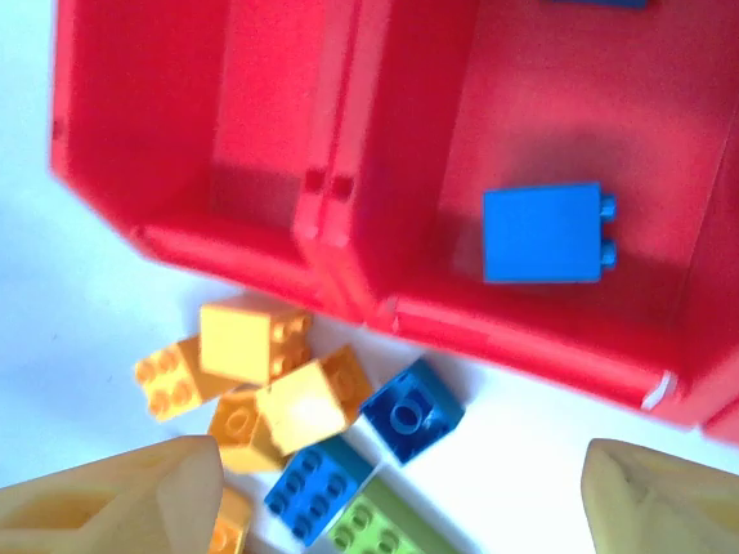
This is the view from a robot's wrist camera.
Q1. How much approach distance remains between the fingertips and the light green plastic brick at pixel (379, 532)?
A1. About 85 mm.

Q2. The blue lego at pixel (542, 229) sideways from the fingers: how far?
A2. Roughly 48 mm to the right for the blue lego at pixel (542, 229).

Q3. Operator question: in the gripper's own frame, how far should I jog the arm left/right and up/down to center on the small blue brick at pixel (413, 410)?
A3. To line the gripper up with the small blue brick at pixel (413, 410) in its own frame, it should move 5 mm to the right and 71 mm down.

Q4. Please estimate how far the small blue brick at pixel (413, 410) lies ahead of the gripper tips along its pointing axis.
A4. The small blue brick at pixel (413, 410): 96 mm.

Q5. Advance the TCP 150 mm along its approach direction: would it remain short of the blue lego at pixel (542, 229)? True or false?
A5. false

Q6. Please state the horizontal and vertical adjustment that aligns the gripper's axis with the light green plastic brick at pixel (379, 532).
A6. In the gripper's frame, pointing the fingers straight at the light green plastic brick at pixel (379, 532) calls for a shift of 10 mm to the left and 134 mm down.

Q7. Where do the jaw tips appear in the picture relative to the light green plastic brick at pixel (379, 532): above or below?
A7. In the picture, the jaw tips are above the light green plastic brick at pixel (379, 532).

